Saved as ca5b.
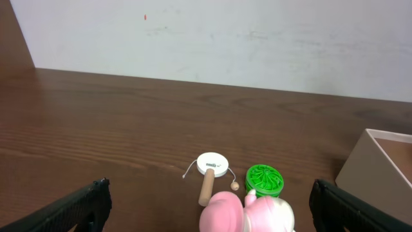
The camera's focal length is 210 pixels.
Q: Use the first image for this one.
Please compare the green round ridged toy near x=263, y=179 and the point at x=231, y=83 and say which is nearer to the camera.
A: the green round ridged toy near x=263, y=179
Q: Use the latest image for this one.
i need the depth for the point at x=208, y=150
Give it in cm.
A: 37 centimetres
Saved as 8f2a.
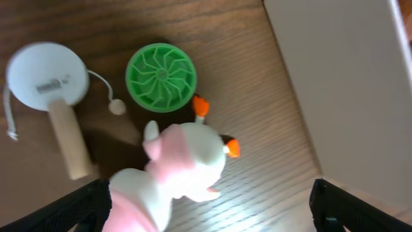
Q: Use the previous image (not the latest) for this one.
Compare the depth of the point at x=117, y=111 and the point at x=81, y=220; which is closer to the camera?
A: the point at x=81, y=220
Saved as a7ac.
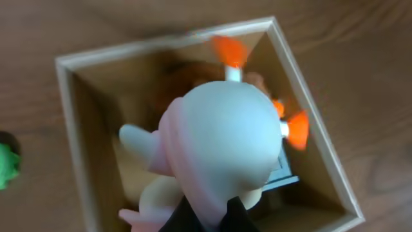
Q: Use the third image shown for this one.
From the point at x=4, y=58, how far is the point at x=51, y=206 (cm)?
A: 18 centimetres
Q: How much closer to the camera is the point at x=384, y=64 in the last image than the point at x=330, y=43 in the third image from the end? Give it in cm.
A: 18 centimetres
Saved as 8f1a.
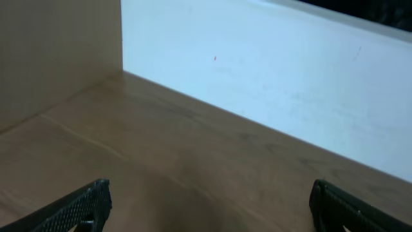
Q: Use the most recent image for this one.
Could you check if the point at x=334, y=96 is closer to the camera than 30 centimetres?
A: no
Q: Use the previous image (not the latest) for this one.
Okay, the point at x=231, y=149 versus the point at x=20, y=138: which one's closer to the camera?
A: the point at x=231, y=149
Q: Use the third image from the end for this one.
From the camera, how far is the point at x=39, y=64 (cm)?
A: 15 centimetres
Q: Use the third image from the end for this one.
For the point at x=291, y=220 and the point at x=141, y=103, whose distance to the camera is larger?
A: the point at x=291, y=220
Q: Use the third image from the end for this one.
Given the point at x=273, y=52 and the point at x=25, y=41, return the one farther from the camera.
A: the point at x=273, y=52
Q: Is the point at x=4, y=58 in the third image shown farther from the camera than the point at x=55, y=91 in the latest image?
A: no
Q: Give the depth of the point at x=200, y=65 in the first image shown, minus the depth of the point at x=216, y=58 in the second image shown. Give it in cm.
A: 40 centimetres
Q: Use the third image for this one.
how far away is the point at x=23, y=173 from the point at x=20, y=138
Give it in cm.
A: 4 centimetres
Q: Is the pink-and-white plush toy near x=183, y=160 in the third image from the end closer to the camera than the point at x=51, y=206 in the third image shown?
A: yes
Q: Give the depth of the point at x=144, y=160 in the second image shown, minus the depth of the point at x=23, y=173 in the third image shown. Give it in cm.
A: -4 centimetres
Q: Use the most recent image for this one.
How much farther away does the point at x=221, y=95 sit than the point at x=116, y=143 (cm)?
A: 19 centimetres
